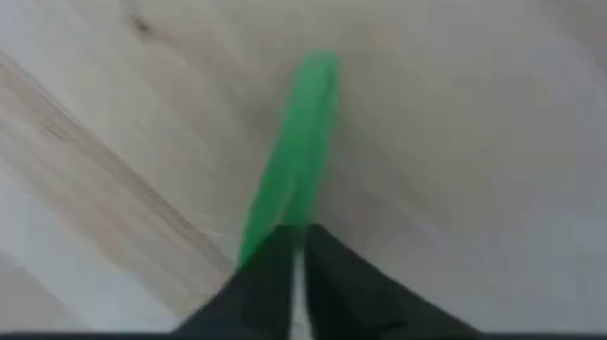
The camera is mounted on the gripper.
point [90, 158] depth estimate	9.8 cm.
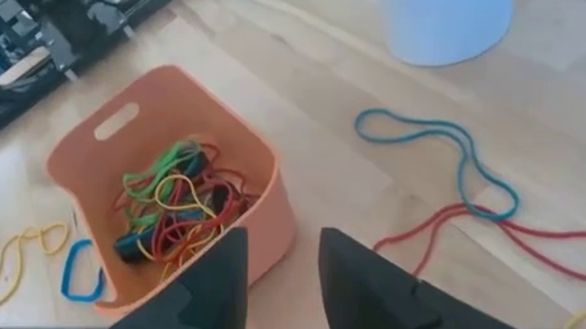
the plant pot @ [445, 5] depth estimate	32.0 cm.
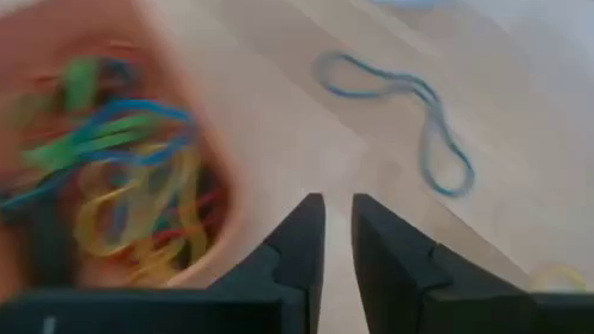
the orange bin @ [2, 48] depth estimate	22.3 cm.
